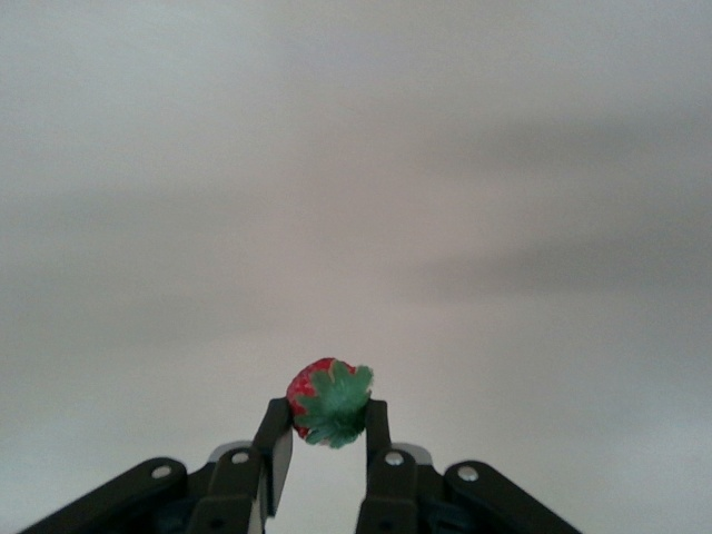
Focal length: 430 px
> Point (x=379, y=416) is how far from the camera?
14.4 centimeters
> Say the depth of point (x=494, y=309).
34.3 centimeters
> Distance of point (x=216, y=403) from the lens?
39.8 centimeters
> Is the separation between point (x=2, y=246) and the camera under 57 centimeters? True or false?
true
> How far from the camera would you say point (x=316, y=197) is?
31.1 centimeters
